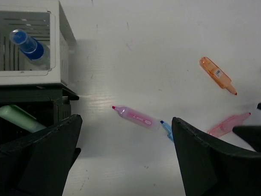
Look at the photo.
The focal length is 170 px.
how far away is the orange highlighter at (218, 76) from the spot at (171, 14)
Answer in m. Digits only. 0.170
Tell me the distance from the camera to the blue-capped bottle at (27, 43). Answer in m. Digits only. 0.185
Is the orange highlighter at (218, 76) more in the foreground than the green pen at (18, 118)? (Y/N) N
